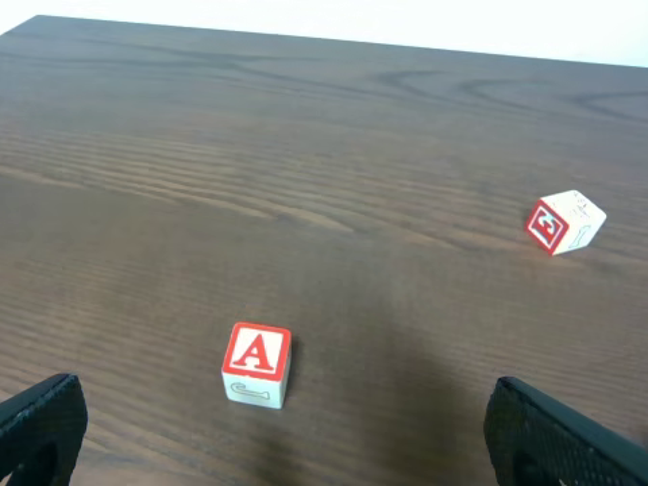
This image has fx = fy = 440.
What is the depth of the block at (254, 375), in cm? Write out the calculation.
True size ≈ 4.1 cm
Endpoints: (249, 404), (263, 326)
Size in the image = sqrt((263 - 249)^2 + (404 - 326)^2) = 79 px
Depth = focal length * true size / size in the image = 440 * 4.1 / 79 = 22.8 cm
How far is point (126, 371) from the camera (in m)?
0.246
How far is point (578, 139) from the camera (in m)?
0.399
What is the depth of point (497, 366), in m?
0.245
